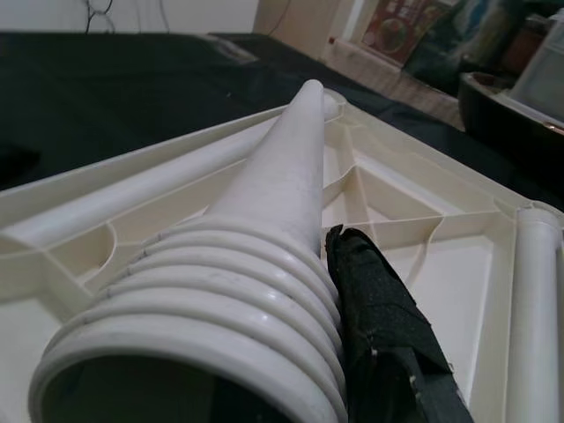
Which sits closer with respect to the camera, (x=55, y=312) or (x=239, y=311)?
(x=239, y=311)

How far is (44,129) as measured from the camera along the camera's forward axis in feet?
1.056

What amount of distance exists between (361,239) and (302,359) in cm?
3.5

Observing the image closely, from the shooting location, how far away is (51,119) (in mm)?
338

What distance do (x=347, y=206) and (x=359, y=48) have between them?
3.170 ft

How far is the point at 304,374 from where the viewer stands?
64 millimetres

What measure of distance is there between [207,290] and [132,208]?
0.616 ft

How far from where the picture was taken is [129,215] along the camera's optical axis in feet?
0.768

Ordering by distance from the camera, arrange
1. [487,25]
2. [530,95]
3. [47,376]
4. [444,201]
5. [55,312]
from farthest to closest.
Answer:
[487,25], [530,95], [444,201], [55,312], [47,376]

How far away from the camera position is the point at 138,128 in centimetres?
37.0

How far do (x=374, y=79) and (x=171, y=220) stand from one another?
3.329ft

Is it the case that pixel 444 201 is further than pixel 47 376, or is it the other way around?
pixel 444 201

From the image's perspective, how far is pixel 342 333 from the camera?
0.068 m

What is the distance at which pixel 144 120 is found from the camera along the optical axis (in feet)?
1.267

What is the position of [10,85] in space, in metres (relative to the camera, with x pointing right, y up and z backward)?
(-0.279, 0.125, -0.364)

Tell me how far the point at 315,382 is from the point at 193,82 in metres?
0.513

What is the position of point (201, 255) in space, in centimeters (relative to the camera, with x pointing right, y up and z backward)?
(-1.7, -1.0, -7.6)

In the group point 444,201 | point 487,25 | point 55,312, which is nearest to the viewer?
point 55,312

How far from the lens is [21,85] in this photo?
372 millimetres

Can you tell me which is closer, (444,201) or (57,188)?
(57,188)

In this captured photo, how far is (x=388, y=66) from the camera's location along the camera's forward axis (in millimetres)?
1076

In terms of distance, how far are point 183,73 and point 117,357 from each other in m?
0.523

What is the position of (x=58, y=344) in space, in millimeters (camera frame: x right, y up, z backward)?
(-41, -25, -64)
